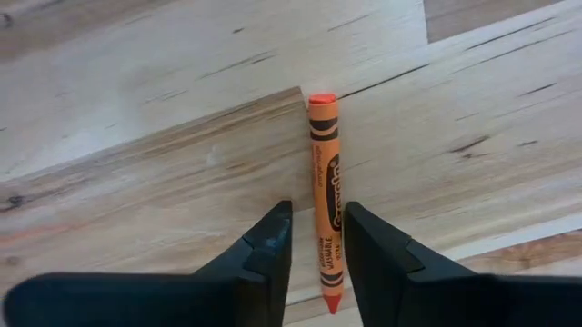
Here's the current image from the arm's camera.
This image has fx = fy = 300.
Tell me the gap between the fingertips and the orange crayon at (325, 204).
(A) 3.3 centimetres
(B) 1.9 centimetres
(B)
